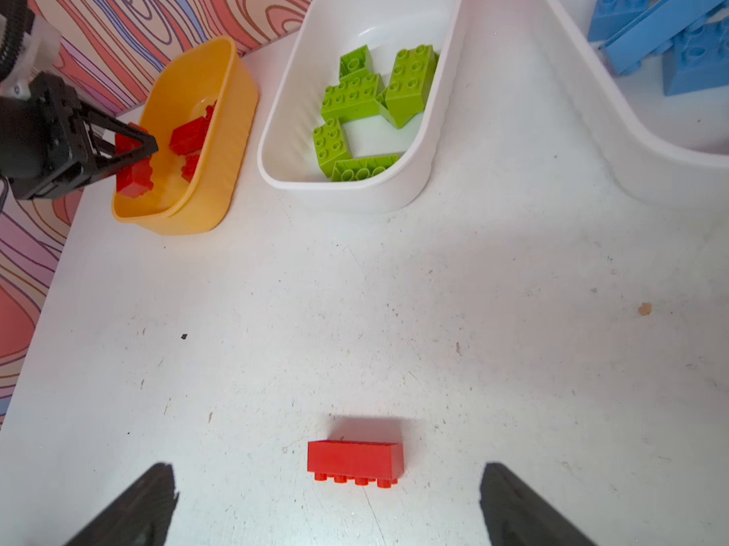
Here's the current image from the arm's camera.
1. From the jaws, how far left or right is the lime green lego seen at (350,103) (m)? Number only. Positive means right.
+0.032
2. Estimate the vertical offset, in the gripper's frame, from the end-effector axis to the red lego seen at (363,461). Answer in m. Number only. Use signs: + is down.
+0.108
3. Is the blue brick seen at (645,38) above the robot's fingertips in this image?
yes
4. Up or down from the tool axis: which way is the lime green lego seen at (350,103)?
up
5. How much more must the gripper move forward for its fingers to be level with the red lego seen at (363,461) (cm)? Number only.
9.0
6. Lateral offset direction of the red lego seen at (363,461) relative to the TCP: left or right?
right
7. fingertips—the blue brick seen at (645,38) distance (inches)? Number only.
12.4
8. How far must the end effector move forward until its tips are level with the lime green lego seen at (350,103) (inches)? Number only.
12.8
